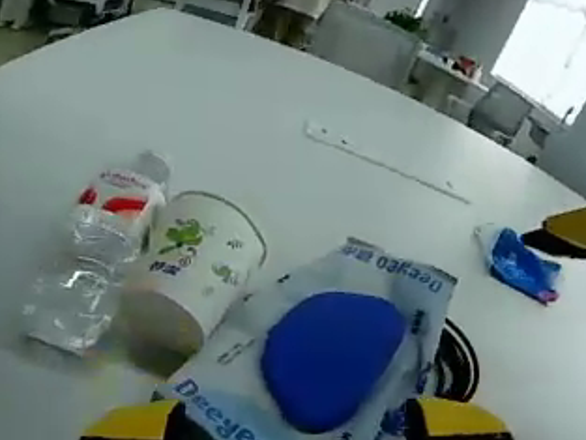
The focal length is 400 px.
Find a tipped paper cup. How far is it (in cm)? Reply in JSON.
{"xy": [190, 263], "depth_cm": 20.4}
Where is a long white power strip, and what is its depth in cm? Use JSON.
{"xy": [382, 160], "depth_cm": 58.8}
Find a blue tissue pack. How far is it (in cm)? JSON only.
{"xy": [517, 261], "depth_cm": 47.4}
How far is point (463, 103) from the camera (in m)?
2.982
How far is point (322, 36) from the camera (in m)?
1.573
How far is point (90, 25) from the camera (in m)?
2.304
